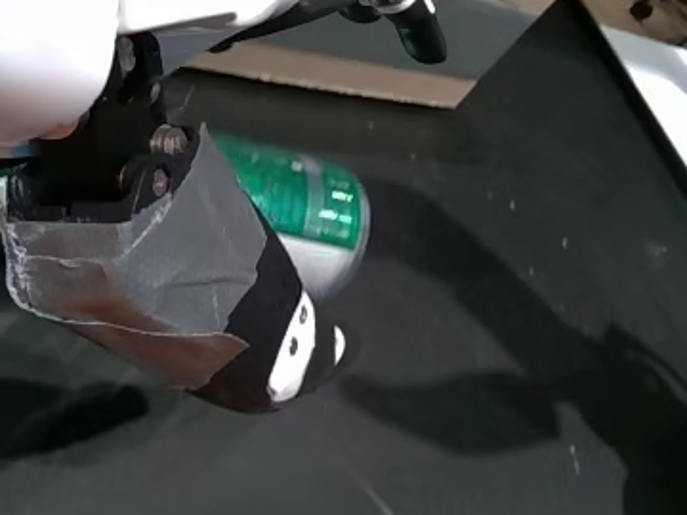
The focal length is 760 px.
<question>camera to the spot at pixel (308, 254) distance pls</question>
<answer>10.4 in.</answer>
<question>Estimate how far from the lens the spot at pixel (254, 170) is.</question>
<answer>10.2 in.</answer>
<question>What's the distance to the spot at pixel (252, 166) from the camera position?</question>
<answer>10.2 in.</answer>
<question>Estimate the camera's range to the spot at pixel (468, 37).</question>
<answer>15.0 in.</answer>
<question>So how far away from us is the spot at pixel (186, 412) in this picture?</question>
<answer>9.8 in.</answer>
